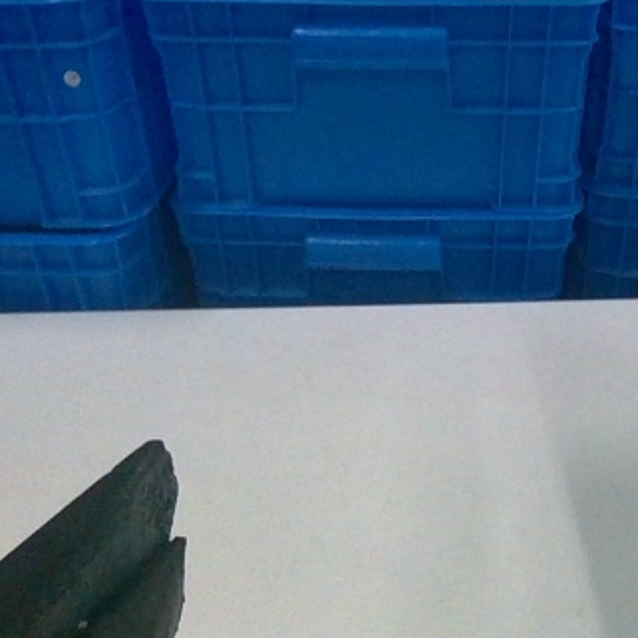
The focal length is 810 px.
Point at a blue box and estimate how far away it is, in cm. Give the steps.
Position in the image: (424, 96)
Endpoints: (163, 61), (587, 61)
Span in the image = 587 - 163 = 424 px
True span ~ 29.2 cm
Depth = focal length * true span / span in the image = 810 * 29.2 / 424 = 55.8 cm
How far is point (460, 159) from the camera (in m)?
0.594
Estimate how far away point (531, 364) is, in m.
0.531
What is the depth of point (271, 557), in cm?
39.7
